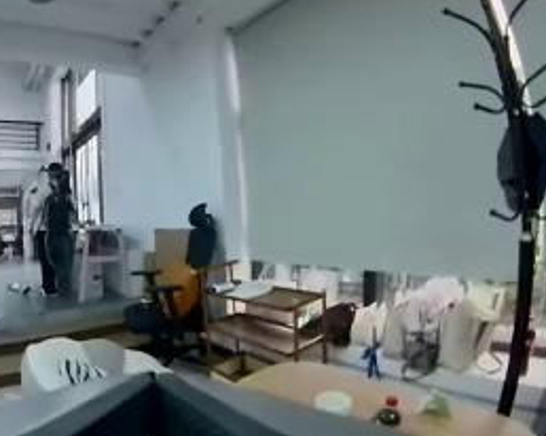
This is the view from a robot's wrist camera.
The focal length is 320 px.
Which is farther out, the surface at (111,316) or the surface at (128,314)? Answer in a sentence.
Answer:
Comparing the surface at (128,314) and the surface at (111,316), the more distant object is the surface at (111,316).
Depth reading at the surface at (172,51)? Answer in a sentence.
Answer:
Seen from the camera, the surface at (172,51) lies at a depth of 2.72 metres.
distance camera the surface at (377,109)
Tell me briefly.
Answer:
The scene depth at the surface at (377,109) is 1.81 metres.
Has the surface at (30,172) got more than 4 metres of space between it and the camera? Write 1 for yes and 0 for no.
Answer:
1
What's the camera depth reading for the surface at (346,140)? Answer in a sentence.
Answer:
Along the camera's viewing axis, the surface at (346,140) is 1.95 metres out.
